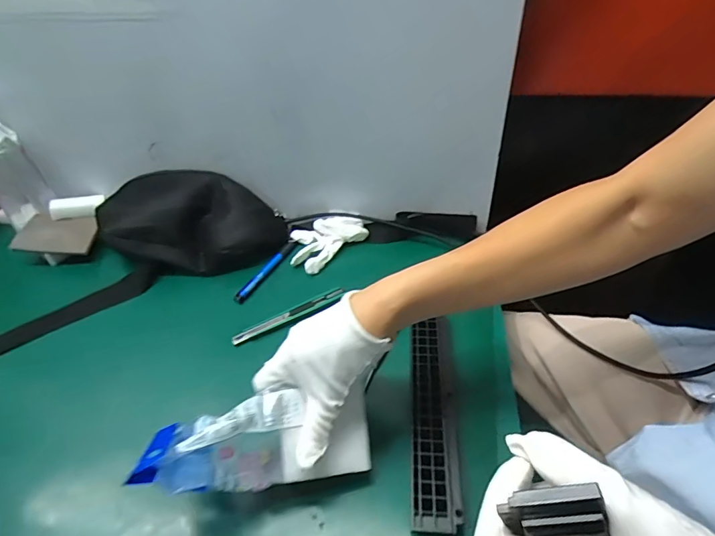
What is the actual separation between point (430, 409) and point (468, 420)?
0.037 meters

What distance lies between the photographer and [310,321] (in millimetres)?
364

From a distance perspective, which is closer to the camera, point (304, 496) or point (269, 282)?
point (304, 496)

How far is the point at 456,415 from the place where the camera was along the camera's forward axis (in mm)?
391

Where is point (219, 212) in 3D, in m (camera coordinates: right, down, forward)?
(-0.182, -0.074, 0.567)

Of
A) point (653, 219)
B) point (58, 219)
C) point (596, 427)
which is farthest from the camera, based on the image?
point (58, 219)

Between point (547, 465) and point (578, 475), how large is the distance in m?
0.014

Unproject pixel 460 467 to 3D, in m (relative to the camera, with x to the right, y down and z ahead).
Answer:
(0.085, 0.166, 0.356)

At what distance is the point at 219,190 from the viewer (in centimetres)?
57.2

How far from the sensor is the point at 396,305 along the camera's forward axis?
31.6cm

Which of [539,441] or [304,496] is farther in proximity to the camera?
[304,496]

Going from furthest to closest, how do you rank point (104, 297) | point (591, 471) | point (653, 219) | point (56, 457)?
point (104, 297)
point (56, 457)
point (653, 219)
point (591, 471)

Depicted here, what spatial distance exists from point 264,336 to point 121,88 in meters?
0.359

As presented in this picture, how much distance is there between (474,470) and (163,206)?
484mm

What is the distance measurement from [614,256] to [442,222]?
284 mm

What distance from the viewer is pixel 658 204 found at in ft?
0.970

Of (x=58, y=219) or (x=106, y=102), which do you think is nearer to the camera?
(x=106, y=102)

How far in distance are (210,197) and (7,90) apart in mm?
282

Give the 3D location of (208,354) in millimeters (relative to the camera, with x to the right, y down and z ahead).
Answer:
(-174, 101, 502)

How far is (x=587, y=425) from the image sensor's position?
0.495m

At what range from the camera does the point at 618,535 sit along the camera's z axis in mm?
165

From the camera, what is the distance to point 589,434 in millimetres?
497

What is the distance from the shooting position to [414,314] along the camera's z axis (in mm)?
327
